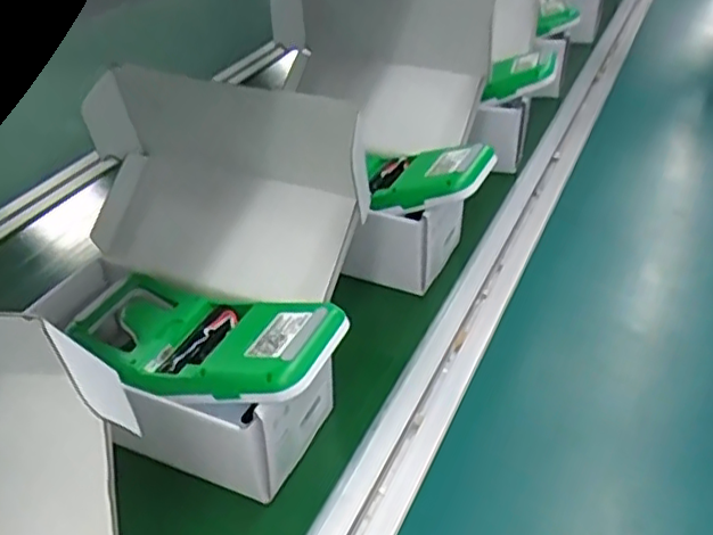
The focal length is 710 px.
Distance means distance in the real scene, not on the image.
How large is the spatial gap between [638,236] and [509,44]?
269 mm

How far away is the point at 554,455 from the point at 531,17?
503 millimetres

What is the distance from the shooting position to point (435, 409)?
483 mm

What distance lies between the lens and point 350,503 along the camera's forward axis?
420 mm

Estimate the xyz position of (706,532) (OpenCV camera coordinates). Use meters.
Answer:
(0.197, 0.149, 0.402)

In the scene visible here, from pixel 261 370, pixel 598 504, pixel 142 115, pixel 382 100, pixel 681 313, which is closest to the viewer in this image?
pixel 261 370

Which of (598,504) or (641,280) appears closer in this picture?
(598,504)

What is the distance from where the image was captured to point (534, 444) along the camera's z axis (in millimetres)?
455

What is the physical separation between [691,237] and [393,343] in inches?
11.73

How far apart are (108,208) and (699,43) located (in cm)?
105.1

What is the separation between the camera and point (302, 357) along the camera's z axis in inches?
14.88

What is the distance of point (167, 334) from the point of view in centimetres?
43.9

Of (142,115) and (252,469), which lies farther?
(142,115)

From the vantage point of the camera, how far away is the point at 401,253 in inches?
22.10

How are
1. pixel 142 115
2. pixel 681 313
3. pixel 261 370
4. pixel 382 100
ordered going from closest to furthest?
pixel 261 370, pixel 142 115, pixel 681 313, pixel 382 100

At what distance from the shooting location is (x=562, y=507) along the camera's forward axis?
1.374 feet

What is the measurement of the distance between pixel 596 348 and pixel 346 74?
1.141 ft

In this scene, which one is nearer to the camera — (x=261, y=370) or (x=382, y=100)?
(x=261, y=370)

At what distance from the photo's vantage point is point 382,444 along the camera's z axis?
0.466 meters

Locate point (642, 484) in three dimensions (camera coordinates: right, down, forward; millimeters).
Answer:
(174, 132, 434)

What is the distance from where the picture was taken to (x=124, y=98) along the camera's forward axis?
1.607 feet

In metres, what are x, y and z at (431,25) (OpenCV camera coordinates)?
(0.072, -0.233, 0.689)

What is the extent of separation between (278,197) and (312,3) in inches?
10.69
